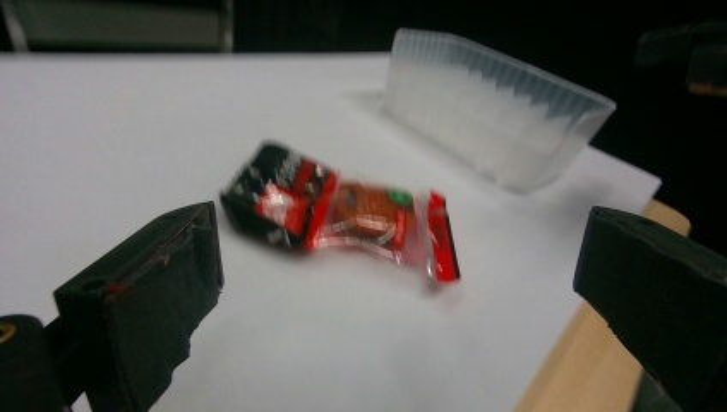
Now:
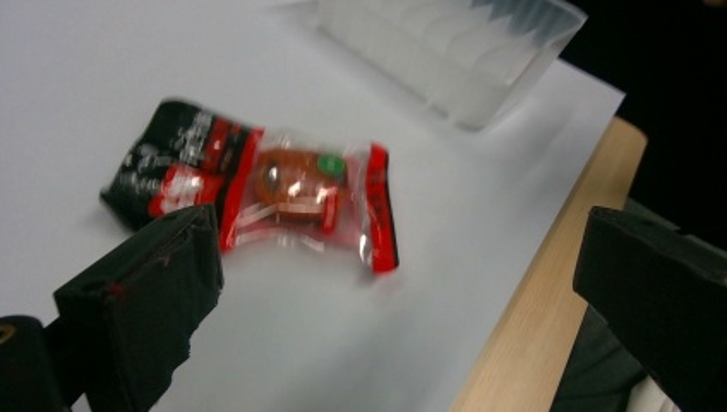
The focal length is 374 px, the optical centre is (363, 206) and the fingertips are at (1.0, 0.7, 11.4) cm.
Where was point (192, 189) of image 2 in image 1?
[286, 205]
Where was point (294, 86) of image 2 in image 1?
[364, 146]
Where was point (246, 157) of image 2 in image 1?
[328, 186]
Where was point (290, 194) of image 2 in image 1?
[366, 214]
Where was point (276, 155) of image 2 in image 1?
[354, 185]
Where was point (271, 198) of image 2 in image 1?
[351, 214]
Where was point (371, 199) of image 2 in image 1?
[433, 228]
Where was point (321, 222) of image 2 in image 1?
[392, 237]
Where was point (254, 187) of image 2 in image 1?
[336, 206]
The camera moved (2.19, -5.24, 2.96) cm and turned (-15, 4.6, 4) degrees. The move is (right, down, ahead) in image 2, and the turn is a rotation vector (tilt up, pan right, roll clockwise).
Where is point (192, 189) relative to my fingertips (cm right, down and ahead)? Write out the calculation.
Match in image 1: (286, 205)
Lens distortion: small
Without the rotation = (286, 205) rotated by (15, -4.6, -4) degrees = (247, 111)
Disparity in y = 111 - 189 = -78 px
Pixels from centre = 111 - 206 = -95 px
Depth = (focal length · move down - pixels from centre · move ahead) / disparity = (374 · (-5.24) - (-95) · 2.96) / (-78) = (-1959.76 - (-281.2)) / (-78) = -1678.56 / (-78) = 21.5 cm
Right of the camera = (x - centre x) · depth / focal length = (192 - 363) · 21.5 / 374 = -9.8 cm
Down from the camera = (y - centre y) · depth / focal length = (189 - 206) · 21.5 / 374 = -1.0 cm
From the fingertips = (right, down, depth) - fingertips = (-9.8, -1.0, 21.5) - (1.0, 0.7, 11.4) = (-10.8, -1.7, 10.1) cm
Between the fingers? no
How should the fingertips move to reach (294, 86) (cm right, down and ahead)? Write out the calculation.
Match in image 1: (364, 146)
Lens distortion: small
Without the rotation = (364, 146) rotated by (15, -4.6, -4) degrees = (324, 39)
Disparity in y = 39 - 86 = -47 px
Pixels from centre = 39 - 206 = -167 px
Depth = (focal length · move down - pixels from centre · move ahead) / disparity = (374 · (-5.24) - (-167) · 2.96) / (-47) = (-1959.76 - (-494.32)) / (-47) = -1465.44 / (-47) = 31.2 cm
Right of the camera = (x - centre x) · depth / focal length = (294 - 363) · 31.2 / 374 = -5.8 cm
Down from the camera = (y - centre y) · depth / focal length = (86 - 206) · 31.2 / 374 = -10.0 cm
From the fingertips = (right, down, depth) - fingertips = (-5.8, -10.0, 31.2) - (1.0, 0.7, 11.4) = (-6.8, -10.7, 19.8) cm
Between the fingers? no
